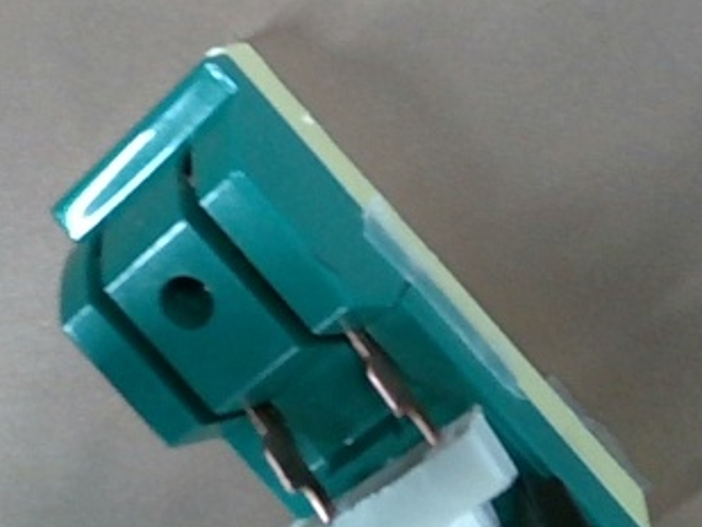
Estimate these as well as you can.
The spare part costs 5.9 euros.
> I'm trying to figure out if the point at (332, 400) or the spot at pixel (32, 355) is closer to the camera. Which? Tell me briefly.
The point at (332, 400), I think.
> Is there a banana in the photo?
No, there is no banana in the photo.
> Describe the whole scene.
A green plastic object with a round hole, dark grooves and a pale yellow strip along one edge lies diagonally across the view. Two copper-coloured metal strips run from its body towards a white piece near the bottom. The background is a plain brownish-grey surface, and the image is slightly blurry.
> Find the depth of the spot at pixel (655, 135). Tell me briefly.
Around 0.161 m.
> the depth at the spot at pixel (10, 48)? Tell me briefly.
It's about 0.177 m away.
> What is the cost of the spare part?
The spare part costs 5.9 euros.
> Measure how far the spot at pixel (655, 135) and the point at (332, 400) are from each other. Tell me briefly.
Looks like 0.075 m.
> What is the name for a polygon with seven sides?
A heptagon
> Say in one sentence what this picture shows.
It shows a close-up of a glossy green plastic device with two copper-coloured metal strips and a white part, against a plain brownish surface.
